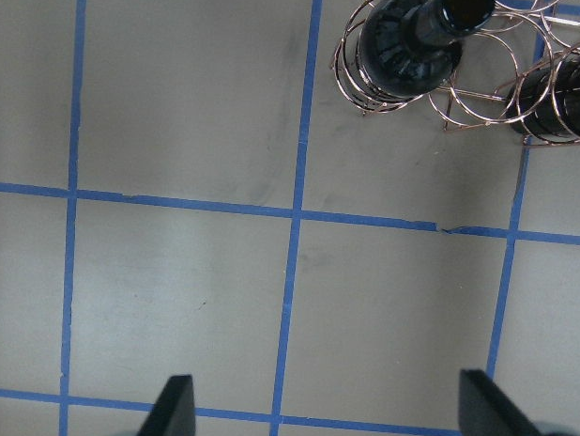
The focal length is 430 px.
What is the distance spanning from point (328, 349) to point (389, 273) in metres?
0.110

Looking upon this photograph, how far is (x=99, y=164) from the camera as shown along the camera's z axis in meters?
0.468

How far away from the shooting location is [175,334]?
1.609 ft

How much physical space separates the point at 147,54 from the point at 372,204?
0.284 metres

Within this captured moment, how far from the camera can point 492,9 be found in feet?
0.679

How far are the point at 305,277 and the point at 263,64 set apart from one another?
0.233 m

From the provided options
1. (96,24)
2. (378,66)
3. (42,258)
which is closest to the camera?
(378,66)

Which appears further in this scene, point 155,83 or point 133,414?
point 133,414

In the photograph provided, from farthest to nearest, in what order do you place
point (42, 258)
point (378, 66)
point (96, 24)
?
1. point (42, 258)
2. point (96, 24)
3. point (378, 66)

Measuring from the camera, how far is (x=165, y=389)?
0.436 ft

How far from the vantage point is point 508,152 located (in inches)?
18.18

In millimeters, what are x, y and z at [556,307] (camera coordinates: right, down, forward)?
(299, 101, 482)

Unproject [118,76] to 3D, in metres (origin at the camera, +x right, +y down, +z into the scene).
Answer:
(-0.180, -0.148, 0.457)

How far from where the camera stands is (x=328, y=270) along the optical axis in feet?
1.574

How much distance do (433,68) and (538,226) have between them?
277 mm

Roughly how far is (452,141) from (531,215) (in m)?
0.120

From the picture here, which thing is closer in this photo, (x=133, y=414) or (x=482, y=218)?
(x=482, y=218)

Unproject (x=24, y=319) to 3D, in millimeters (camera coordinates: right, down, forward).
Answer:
(-299, 114, 490)

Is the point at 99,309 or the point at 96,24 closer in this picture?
the point at 96,24

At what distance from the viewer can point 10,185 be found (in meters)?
0.472

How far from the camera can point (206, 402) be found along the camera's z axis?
0.500 metres

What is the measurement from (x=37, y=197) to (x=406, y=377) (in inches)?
17.99

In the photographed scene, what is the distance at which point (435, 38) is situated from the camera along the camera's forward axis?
0.238 m
